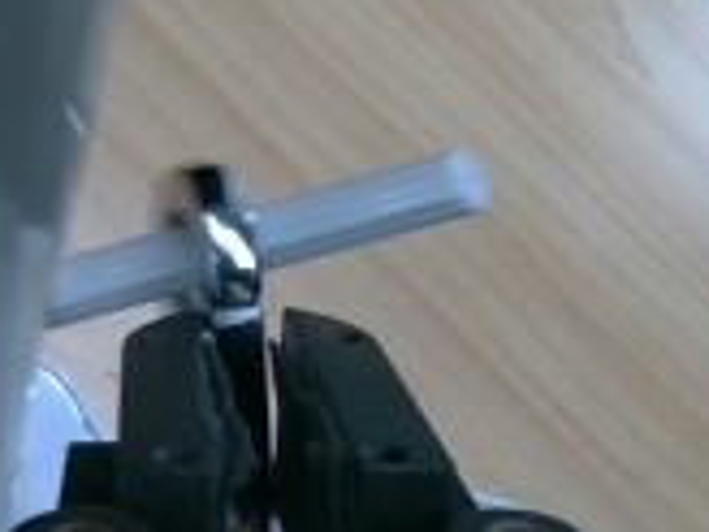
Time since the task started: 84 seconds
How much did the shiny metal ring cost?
I can't tell its price from the photo.
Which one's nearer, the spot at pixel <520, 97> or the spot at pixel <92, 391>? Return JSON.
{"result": "spot at pixel <92, 391>"}
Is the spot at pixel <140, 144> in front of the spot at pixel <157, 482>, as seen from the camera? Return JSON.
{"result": false}
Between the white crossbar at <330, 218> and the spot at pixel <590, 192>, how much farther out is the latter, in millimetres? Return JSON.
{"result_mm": 231}
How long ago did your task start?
My task started 84 seconds ago.
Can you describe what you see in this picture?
A black gripper is in front of a shiny metal ring that has a pale grey rod passing through it, above a light wood-grain surface.
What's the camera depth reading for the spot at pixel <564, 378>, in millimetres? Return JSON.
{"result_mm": 294}
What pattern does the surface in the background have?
Light wood grain
